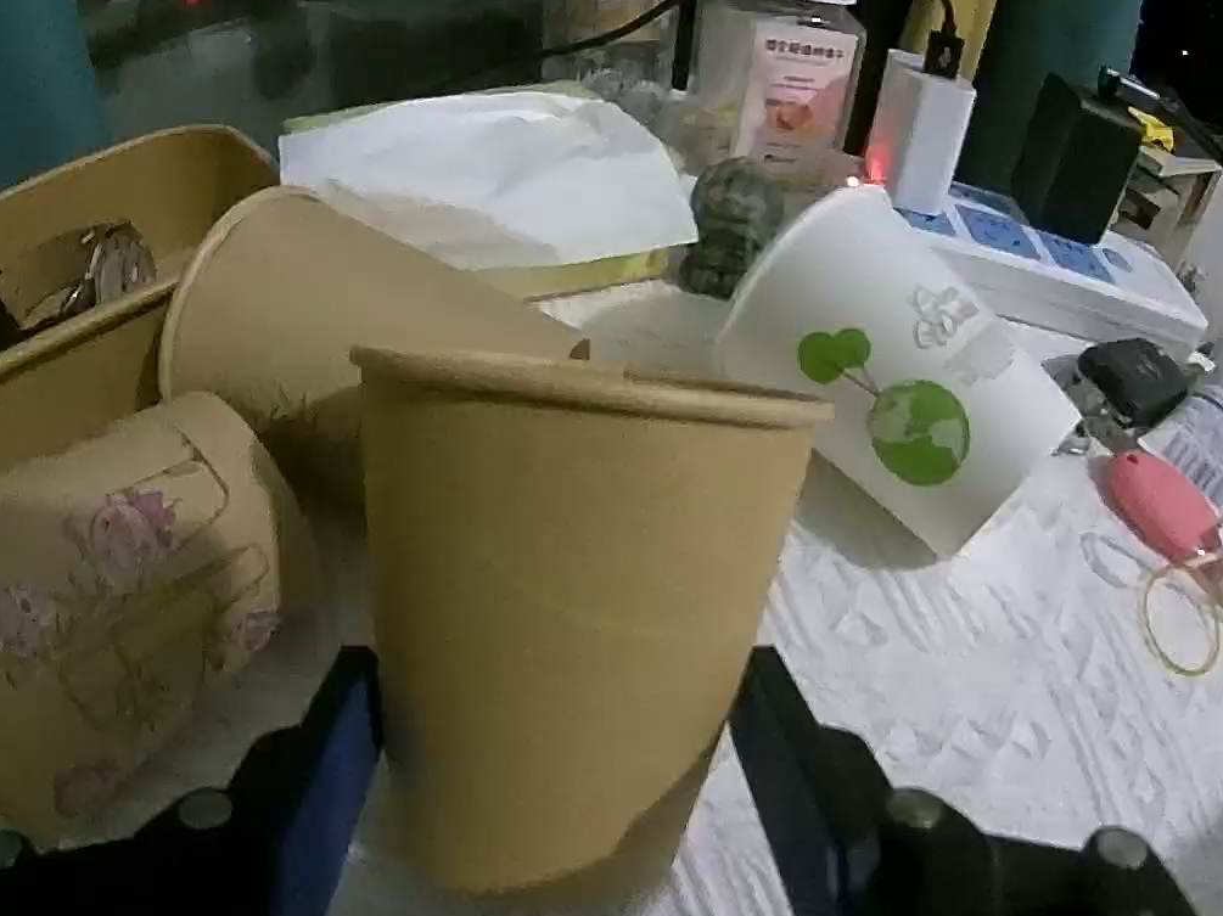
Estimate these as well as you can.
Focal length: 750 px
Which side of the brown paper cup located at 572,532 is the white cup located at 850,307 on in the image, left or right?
Right
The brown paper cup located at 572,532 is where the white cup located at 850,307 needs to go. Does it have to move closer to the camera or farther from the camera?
Closer
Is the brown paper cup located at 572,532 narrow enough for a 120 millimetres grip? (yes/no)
Yes
